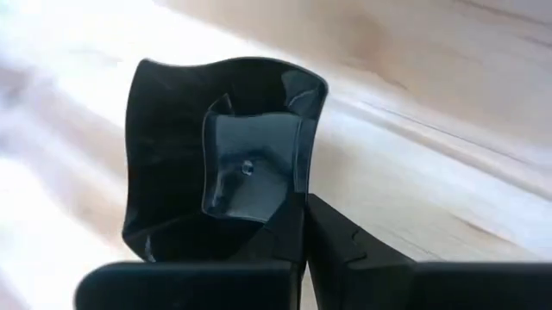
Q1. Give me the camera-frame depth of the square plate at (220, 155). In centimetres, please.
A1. Looks like 12.6 cm.

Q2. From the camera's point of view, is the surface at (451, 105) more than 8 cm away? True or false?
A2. True.

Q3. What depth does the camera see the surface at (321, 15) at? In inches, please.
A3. The camera is 6.5 in from the surface at (321, 15).

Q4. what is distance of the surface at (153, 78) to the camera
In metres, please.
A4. I'd say 0.122 m.

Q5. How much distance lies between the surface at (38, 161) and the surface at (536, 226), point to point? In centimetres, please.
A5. Roughly 36.0 cm in a straight line.

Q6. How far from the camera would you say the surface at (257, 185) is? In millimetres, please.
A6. That's 124 mm.

